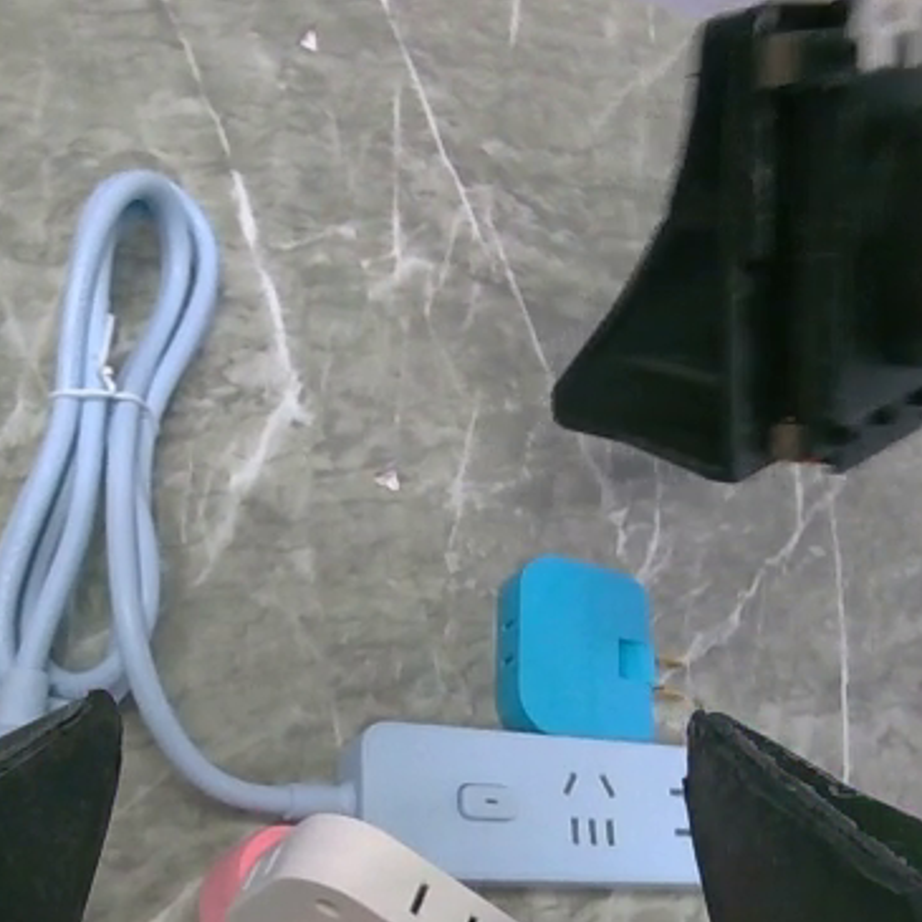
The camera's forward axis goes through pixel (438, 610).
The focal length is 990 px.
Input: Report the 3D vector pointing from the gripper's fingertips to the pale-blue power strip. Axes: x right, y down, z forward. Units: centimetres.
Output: [2.9, 3.9, 13.4]
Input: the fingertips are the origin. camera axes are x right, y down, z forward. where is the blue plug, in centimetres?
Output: [5.1, -0.4, 18.2]
